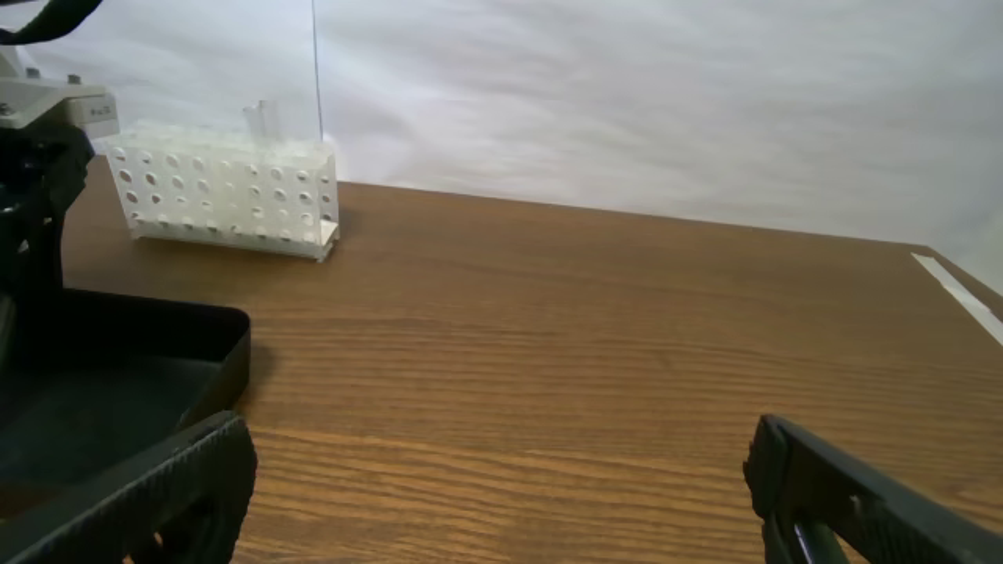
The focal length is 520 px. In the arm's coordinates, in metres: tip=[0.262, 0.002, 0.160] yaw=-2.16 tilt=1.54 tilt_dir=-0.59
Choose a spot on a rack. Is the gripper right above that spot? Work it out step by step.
Rack: at (234, 191)
Where the gripper would land: below the picture
Offset right in the picture ≈ -0.225 m
Offset up in the picture ≈ 0.342 m
Picture right, in the arm's axes = (cos(yaw), sin(yaw)) = (cos(-2.16), sin(-2.16)) = (-0.556, -0.831)
Picture up, in the arm's axes = (-sin(yaw), cos(yaw)) = (0.831, -0.556)
Move = offset right × picture right + offset up × picture up = -0.225 × (-0.556, -0.831) + 0.342 × (0.831, -0.556) = (0.409, -0.003) m
Target = tip + move = (0.262, 0.002) + (0.409, -0.003) = (0.671, -0.001) m
Length of the move = √(0.409² + (-0.003)²) = 0.409 m
Lined up (within 0.02 m)? 0.409 ≥ 0.02, so no
